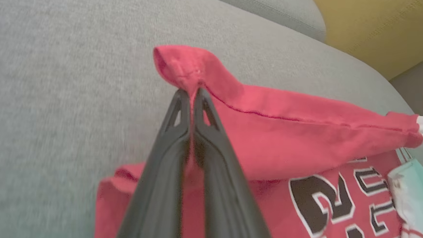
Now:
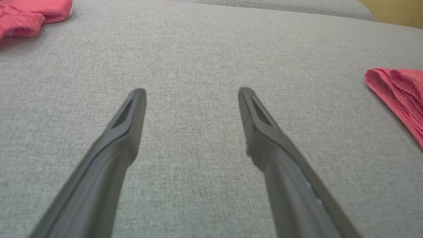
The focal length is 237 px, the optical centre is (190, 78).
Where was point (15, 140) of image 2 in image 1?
out of view
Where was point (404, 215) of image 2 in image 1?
out of view
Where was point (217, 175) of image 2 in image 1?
out of view
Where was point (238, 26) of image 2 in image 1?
[195, 45]
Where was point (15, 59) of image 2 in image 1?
out of view
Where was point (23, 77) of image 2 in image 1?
out of view
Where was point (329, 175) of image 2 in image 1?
out of view
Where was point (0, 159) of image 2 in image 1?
out of view
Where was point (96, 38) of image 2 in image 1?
out of view
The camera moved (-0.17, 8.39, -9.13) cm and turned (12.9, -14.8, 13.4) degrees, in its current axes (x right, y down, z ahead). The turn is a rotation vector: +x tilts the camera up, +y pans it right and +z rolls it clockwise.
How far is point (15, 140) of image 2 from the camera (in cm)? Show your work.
Same point in image 1: out of view, so can't triangulate
Depth by eye ≈ 15.4 cm
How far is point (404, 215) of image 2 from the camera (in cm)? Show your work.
Same point in image 1: out of view, so can't triangulate
Depth by eye ≈ 15.0 cm
